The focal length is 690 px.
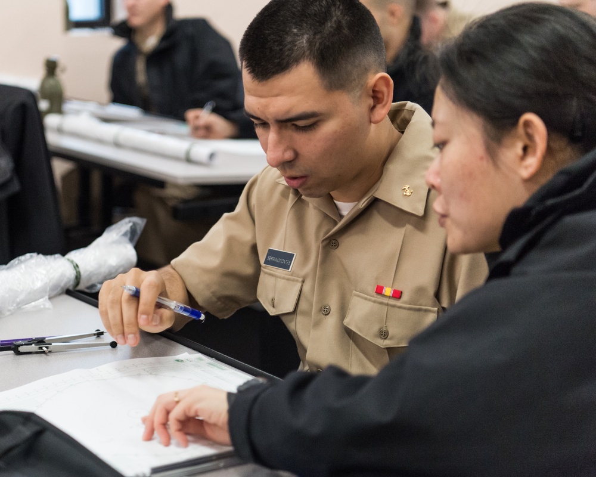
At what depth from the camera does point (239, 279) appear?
1.31 m

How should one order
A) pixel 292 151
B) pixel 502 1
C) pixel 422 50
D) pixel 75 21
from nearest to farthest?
pixel 292 151 < pixel 422 50 < pixel 502 1 < pixel 75 21

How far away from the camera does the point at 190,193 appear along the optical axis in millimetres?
2939

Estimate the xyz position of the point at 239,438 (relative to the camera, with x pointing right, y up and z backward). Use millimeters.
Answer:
(-60, -205, -706)

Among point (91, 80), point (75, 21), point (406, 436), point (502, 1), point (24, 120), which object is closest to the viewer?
point (406, 436)

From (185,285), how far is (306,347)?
258mm

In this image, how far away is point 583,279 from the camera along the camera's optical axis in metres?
0.66

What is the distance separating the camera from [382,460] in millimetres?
632

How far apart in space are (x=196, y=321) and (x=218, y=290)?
0.55 meters

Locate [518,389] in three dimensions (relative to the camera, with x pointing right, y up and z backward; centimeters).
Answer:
(20, -14, -64)

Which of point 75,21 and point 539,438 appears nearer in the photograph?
point 539,438

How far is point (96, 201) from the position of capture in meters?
4.29

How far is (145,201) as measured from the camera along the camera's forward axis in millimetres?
3467

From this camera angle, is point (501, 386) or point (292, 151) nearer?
point (501, 386)

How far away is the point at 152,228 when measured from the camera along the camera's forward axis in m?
3.22

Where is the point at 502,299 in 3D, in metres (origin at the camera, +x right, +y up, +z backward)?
(0.19, -0.06, -0.64)

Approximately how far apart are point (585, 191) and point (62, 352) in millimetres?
780

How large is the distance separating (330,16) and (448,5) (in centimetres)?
193

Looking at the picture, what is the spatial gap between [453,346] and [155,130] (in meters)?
2.25

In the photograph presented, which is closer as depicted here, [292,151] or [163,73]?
[292,151]

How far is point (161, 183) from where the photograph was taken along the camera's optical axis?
2.23 m

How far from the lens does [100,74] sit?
460 centimetres

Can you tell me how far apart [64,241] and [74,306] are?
0.55 m
